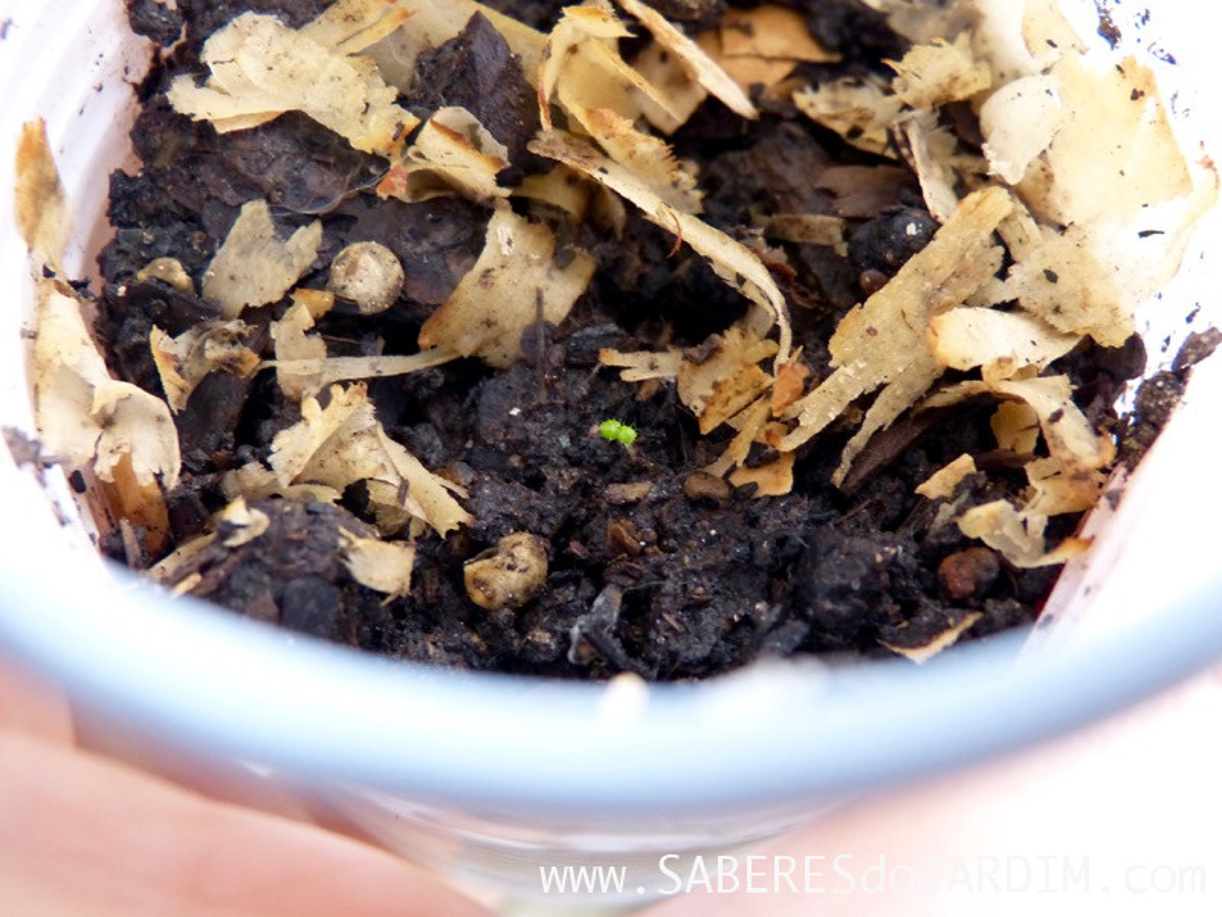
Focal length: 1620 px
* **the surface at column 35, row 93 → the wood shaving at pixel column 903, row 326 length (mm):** 48
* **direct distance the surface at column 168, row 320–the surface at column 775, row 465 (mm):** 34
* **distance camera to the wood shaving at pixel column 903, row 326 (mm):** 88
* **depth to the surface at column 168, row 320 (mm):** 89
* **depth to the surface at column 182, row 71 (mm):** 92
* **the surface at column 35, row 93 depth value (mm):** 85
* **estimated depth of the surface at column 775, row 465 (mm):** 88
